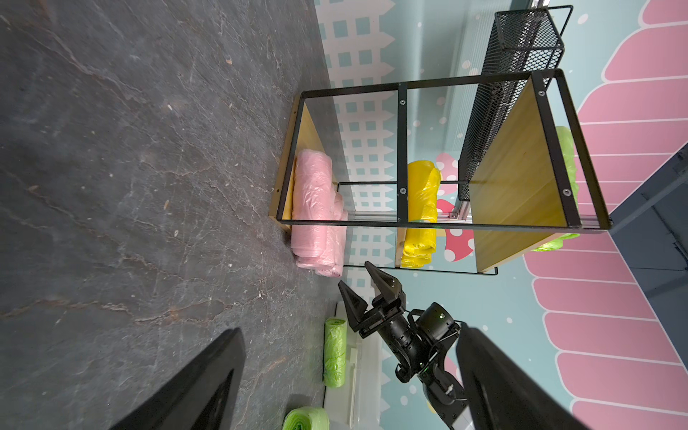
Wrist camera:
The pale pink roll seen at (314, 196) lies ahead of the gripper tips, along the gripper axis, by 0.250 m.
The arm's lateral step to align the jaws with the pale pink roll seen at (314, 196) is 0.046 m to the left.
